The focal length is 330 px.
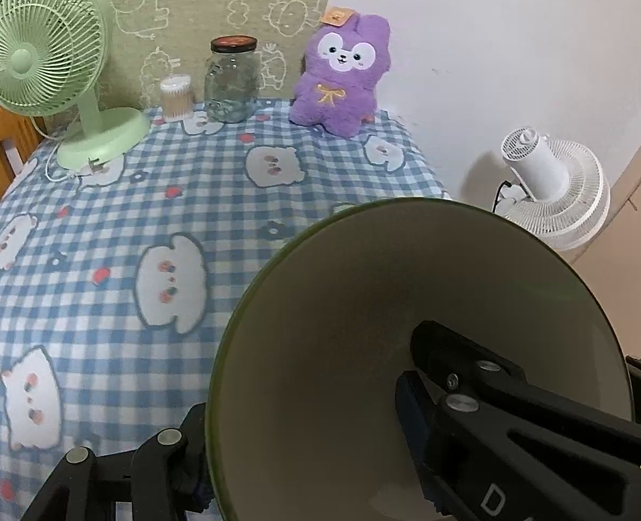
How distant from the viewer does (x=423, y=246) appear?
105 millimetres

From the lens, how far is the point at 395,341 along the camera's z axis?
4.60 inches

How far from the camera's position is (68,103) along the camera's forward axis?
30.8cm

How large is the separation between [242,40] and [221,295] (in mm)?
391

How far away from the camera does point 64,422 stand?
0.633 feet

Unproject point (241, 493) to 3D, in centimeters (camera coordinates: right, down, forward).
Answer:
(-1.8, 5.2, 5.9)

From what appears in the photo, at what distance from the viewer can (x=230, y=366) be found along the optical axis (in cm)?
6.9

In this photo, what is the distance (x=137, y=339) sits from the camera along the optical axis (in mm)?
256

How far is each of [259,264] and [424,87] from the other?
0.516m

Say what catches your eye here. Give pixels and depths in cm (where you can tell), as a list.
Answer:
- green bowl (347, 315): 10.6 cm
- purple plush toy (342, 73): 44.6 cm
- green desk fan (47, 67)
- cotton swab tub (176, 98): 45.4 cm
- checked tablecloth (116, 245): 31.6 cm
- glass jar (232, 80)

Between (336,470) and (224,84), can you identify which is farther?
(224,84)

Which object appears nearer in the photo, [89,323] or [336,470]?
[336,470]

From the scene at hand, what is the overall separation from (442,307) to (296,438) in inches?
2.73

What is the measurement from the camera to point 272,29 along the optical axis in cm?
45.8

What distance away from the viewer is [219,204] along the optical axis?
375 mm

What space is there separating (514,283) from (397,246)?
46 mm

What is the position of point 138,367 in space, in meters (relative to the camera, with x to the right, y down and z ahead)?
(-0.156, 0.088, 0.241)

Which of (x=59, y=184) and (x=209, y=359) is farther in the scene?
(x=59, y=184)
